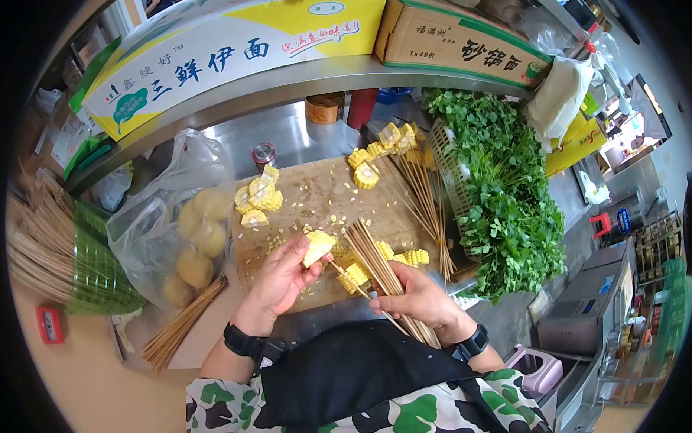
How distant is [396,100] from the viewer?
0.711m

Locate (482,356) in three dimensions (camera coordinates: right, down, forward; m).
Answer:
(0.195, 0.200, 0.238)

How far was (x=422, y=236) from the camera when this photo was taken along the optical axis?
53.4cm

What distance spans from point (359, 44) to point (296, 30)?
11.9cm

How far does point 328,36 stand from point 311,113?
0.331 meters

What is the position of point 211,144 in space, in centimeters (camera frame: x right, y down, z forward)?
(-23.6, -12.8, 33.7)

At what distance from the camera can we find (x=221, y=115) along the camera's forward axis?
0.332 metres

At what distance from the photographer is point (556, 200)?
2.551 ft

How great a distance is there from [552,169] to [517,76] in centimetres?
40.4

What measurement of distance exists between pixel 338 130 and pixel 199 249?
0.506m

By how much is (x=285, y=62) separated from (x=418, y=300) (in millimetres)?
409

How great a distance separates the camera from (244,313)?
26.1 centimetres

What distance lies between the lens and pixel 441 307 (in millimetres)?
254

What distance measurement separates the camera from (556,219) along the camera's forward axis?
1.438 feet

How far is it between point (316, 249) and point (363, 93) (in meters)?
0.421

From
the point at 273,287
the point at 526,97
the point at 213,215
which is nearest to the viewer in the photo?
the point at 273,287

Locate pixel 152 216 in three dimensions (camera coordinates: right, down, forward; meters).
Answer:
(-0.404, -0.005, 0.350)

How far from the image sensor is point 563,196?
0.759 m

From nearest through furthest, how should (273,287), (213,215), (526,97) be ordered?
(273,287)
(213,215)
(526,97)

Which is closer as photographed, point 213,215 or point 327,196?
point 213,215

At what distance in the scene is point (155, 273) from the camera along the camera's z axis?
0.338 m

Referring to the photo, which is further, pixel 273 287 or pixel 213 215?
pixel 213 215
